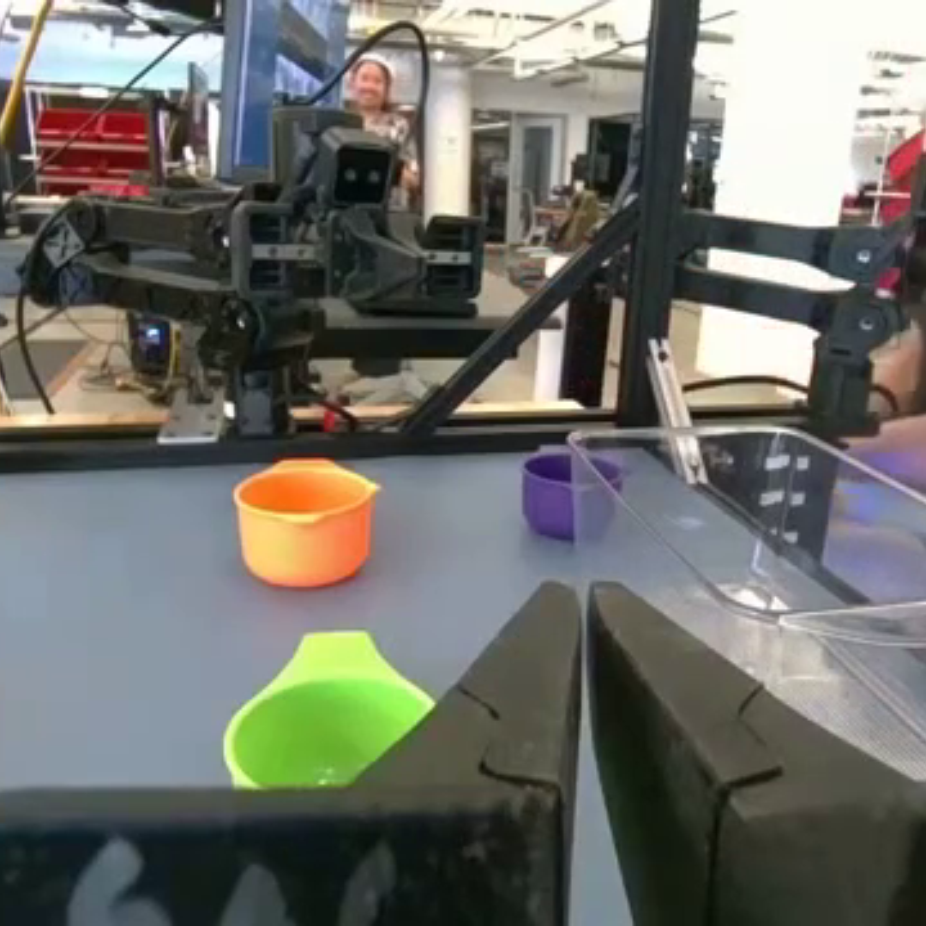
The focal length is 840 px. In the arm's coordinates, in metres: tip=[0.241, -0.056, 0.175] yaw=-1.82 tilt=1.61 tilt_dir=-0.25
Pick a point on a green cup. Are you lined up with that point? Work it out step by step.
Green cup: at (320, 726)
Where the gripper would land if lowered straight down: below the picture
Error right in the picture: about -0.078 m
Error up in the picture: about 0.191 m
Picture right, in the arm's axes = (cos(yaw), sin(yaw)) = (cos(-1.82), sin(-1.82)) = (-0.247, -0.969)
Picture up, in the arm's axes = (-sin(yaw), cos(yaw)) = (0.969, -0.247)
Move = error right * picture right + error up * picture up = -0.078 * (-0.247, -0.969) + 0.191 * (0.969, -0.247) = (0.204, 0.028) m
Goal = tip + move = (0.241, -0.056) + (0.204, 0.028) = (0.445, -0.028) m
Length of the move = sqrt(0.204^2 + 0.028^2) = 0.206 m
Lined up (within 0.02 m)? 0.206 >= 0.02, so no
